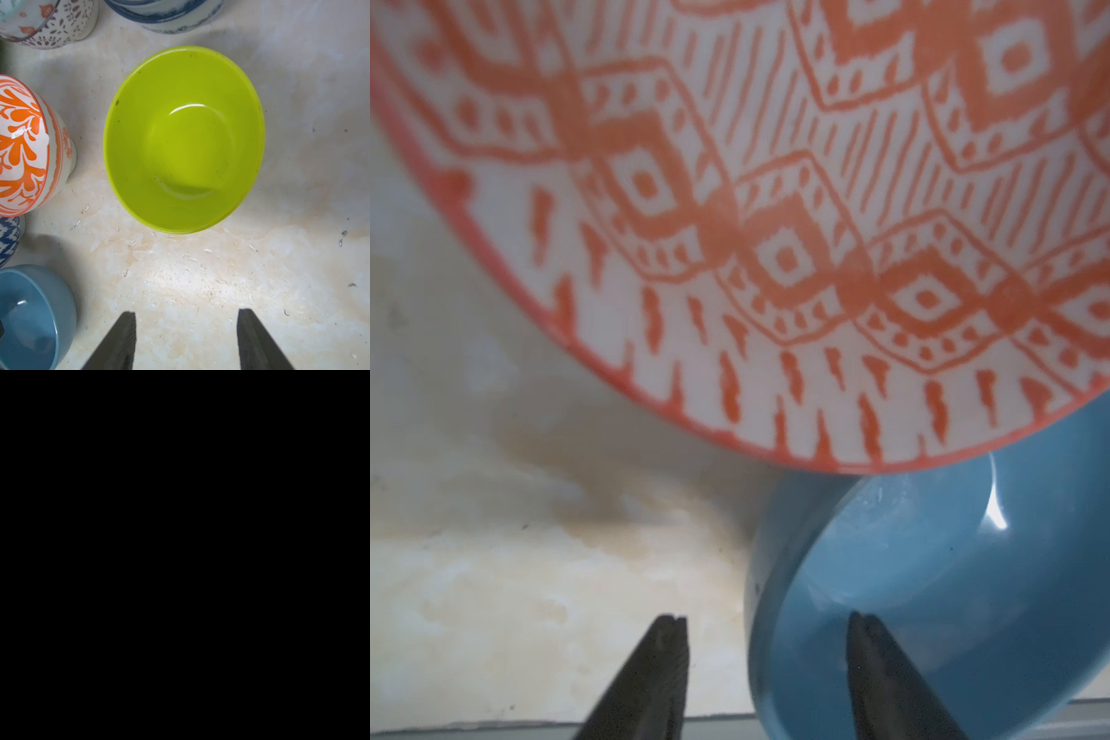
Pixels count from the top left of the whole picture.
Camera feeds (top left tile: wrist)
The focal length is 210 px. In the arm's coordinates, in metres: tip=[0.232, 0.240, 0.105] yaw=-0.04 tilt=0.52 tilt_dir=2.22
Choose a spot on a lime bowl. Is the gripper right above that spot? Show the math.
Lime bowl: at (185, 138)
Spot straight below the gripper: (220, 245)
Offset right in the picture: about -0.028 m
Offset up in the picture: about 0.086 m
Picture right, in the arm's axes = (cos(yaw), sin(yaw)) = (cos(-0.04), sin(-0.04)) = (0.999, -0.040)
Picture up, in the arm's axes = (-sin(yaw), cos(yaw)) = (0.040, 0.999)
Move = offset right * picture right + offset up * picture up = -0.028 * (0.999, -0.040) + 0.086 * (0.040, 0.999) = (-0.025, 0.087) m
Goal = tip + move = (0.232, 0.240) + (-0.025, 0.087) = (0.207, 0.327) m
Length of the move = sqrt((-0.025)^2 + 0.087^2) = 0.091 m
Lined up (within 0.02 m)? 0.091 >= 0.02, so no
